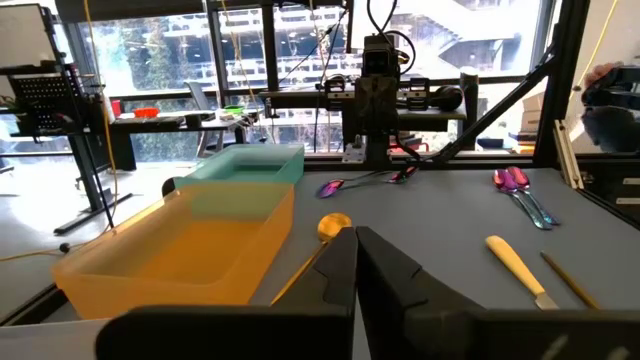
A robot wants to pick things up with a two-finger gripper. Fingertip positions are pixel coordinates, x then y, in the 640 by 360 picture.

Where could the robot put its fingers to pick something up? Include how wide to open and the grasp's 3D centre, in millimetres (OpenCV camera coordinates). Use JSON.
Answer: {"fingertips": [[316, 221], [350, 235]], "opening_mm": 69, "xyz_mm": [14, 66, 485]}

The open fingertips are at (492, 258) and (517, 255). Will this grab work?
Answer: Yes

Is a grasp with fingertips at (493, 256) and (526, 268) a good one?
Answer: No

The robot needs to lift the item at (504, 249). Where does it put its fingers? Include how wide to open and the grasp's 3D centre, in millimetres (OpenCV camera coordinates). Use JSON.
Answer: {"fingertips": [[494, 263], [524, 261]], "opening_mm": 38, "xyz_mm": [224, 95, 386]}

